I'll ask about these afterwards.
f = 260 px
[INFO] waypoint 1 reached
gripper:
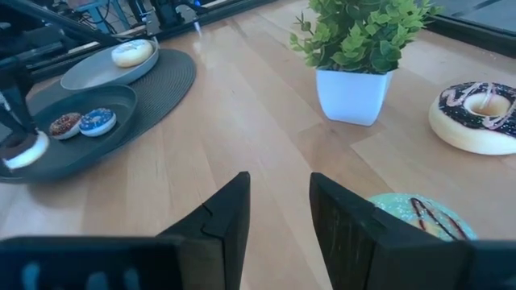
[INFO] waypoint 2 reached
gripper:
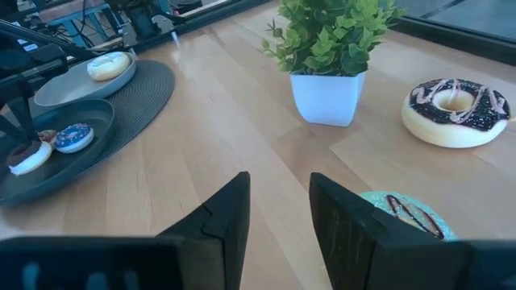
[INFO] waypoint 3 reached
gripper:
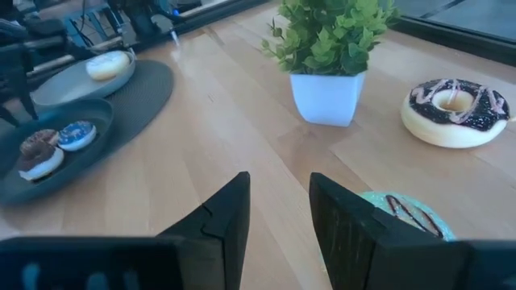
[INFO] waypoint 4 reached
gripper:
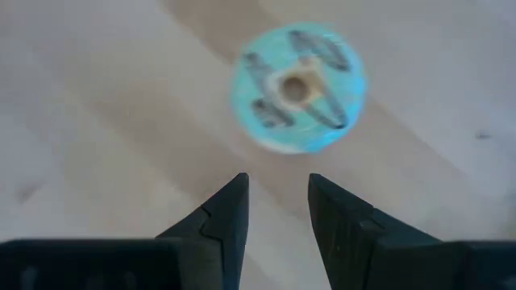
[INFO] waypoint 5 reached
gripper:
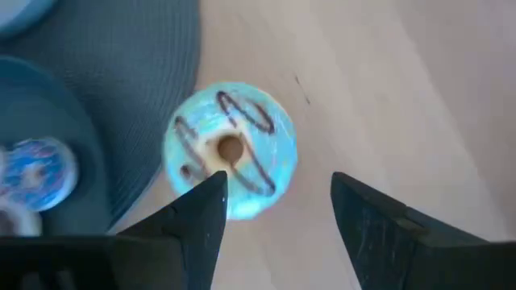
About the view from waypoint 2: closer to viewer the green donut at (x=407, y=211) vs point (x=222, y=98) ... green donut at (x=407, y=211)
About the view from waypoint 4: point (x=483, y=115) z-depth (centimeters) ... 16.9
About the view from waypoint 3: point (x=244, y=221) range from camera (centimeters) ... 8.9
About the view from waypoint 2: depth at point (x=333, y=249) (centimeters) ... 8.2
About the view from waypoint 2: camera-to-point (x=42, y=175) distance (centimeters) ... 32.4
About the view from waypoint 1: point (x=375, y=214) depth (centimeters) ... 7.0
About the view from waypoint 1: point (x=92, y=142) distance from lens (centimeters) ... 34.8
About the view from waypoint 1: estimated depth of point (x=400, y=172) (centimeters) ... 22.8
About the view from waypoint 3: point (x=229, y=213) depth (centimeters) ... 7.1
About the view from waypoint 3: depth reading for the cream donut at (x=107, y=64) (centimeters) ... 50.2
